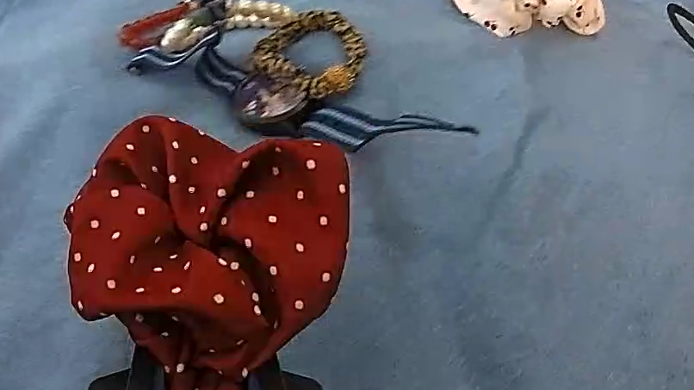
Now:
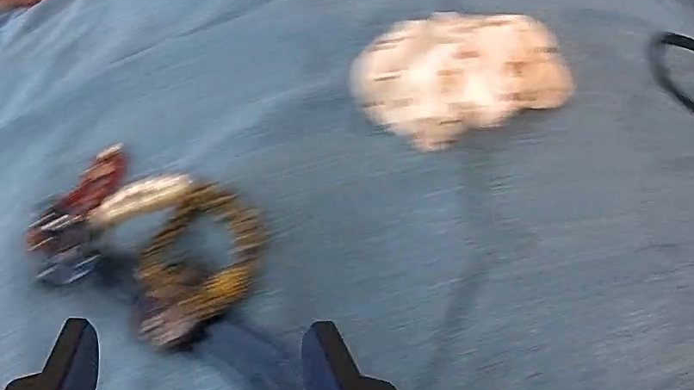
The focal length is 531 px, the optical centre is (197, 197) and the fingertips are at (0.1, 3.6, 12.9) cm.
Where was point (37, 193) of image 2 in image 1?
[120, 13]
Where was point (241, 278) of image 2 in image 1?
[352, 73]
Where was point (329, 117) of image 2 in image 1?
[416, 0]
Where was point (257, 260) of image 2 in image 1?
[361, 68]
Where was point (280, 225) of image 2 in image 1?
[377, 52]
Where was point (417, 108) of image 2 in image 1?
out of view
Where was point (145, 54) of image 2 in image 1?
out of view
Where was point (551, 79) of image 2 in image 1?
[597, 12]
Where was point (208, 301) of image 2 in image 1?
[321, 87]
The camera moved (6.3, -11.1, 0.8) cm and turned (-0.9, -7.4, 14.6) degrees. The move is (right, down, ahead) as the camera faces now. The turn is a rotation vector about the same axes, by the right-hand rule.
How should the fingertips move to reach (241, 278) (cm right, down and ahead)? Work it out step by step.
In image 1: (352, 73)
Lens distortion: small
Without the rotation = (352, 73) rotated by (0.9, 7.4, -14.6) degrees = (390, 13)
Disparity in y = 13 − 278 = -265 px
Pixels from centre = 13 − 197 = -184 px
Depth = (focal length × move down − pixels from centre × move ahead) / disparity = (531 × (-11.1) − (-184) × 0.8) / (-265) = (-5894.1 − (-147.2)) / (-265) = -5746.9 / (-265) = 21.7 cm
Right of the camera = (x − centre x) × depth / focal length = (241 − 197) × 21.7 / 531 = 1.8 cm
Down from the camera = (y − centre y) × depth / focal length = (278 − 197) × 21.7 / 531 = 3.3 cm
Offset = (right, down, depth) − fingertips = (1.8, 3.3, 21.7) − (0.1, 3.6, 12.9) = (1.7, -0.3, 8.8) cm
Would the fingertips close on that exact spot? no
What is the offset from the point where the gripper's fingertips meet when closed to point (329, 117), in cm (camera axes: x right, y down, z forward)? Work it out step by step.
In image 1: (416, 0)
Lens distortion: too large to triangulate
Estimated depth ≈ 24.8 cm
Right of the camera ≈ 6.3 cm
Down from the camera ≈ -3.9 cm
Offset = (right, down, depth) − fingertips = (6.3, -3.9, 24.8) − (0.1, 3.6, 12.9) = (6.2, -7.5, 11.9) cm
Would the fingertips close on that exact spot? no
